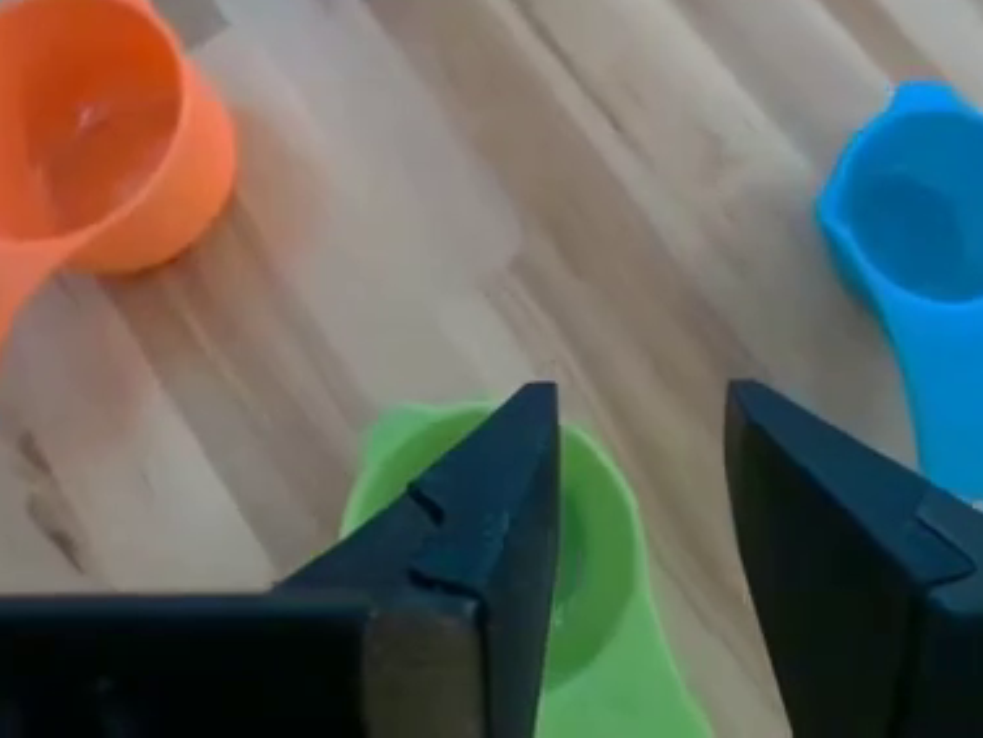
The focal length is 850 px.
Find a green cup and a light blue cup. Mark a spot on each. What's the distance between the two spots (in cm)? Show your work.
Green cup: pixel (582, 580), depth ≈ 22.9 cm
Light blue cup: pixel (939, 228), depth ≈ 27.1 cm
Gap in the image plane ≈ 15.1 cm
Depth gap = 27.1 − 22.9 = 4.2 cm
Total distance = √(gap in the image plane² + depth gap²) = √(15.1² + 4.2²) = 15.7 cm
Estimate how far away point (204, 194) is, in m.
0.27
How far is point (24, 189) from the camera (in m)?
0.29
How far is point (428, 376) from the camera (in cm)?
28.3
